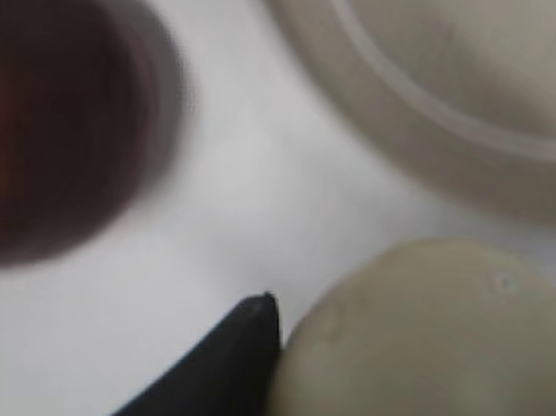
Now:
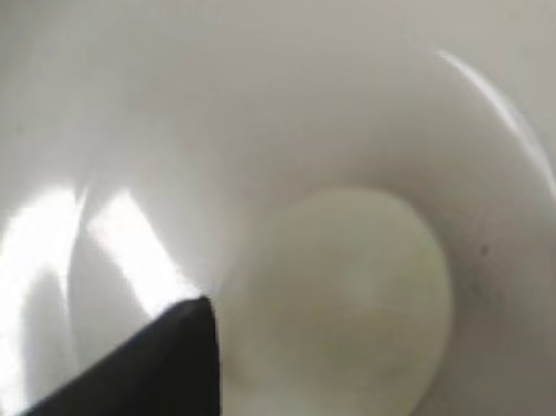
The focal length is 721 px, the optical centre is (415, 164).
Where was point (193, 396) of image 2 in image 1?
on the gripper
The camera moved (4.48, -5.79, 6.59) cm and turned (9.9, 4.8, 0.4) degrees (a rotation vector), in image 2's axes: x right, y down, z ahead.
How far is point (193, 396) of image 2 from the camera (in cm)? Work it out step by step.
Same point in image 1: it moves with the camera, so can't triangulate
Estimated depth ≈ 10.7 cm
